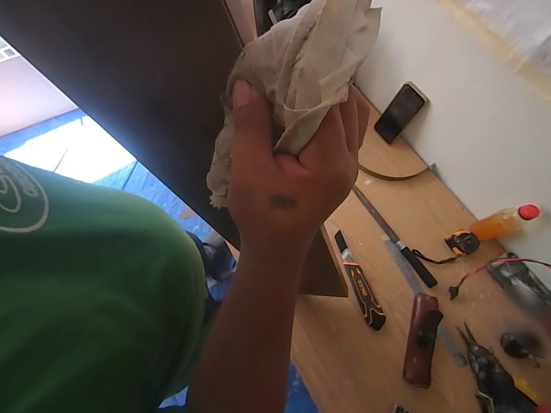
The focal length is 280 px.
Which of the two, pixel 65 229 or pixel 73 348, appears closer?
pixel 73 348

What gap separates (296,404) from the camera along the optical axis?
3.600 feet

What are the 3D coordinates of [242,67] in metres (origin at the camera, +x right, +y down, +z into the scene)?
(-0.019, -0.079, 0.156)

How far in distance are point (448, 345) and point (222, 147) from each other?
721 millimetres

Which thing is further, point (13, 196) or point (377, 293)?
point (377, 293)

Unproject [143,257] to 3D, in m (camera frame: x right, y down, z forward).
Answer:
(-0.142, 0.055, 0.295)

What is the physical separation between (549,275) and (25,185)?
94.9cm

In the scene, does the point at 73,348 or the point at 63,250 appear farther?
the point at 63,250

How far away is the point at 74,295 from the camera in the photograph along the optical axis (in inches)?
8.08

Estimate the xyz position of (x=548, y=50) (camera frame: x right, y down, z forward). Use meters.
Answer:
(0.415, -0.237, 0.420)

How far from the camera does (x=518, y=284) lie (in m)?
0.664

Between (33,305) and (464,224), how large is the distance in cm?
86.5

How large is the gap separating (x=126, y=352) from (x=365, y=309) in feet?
1.829

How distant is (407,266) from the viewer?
27.66 inches

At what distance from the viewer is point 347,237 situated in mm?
730

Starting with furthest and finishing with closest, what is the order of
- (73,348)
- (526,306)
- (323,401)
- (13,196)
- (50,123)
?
(50,123) → (526,306) → (323,401) → (13,196) → (73,348)

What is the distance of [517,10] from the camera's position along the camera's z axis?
433 millimetres

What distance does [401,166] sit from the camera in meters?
0.790

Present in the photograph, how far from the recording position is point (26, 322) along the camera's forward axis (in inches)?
6.63

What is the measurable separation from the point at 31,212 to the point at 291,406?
1.211 metres

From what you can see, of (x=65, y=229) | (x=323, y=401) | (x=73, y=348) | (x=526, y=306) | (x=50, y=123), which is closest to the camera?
(x=73, y=348)

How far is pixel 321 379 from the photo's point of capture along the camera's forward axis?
2.024 feet

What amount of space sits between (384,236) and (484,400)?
393mm
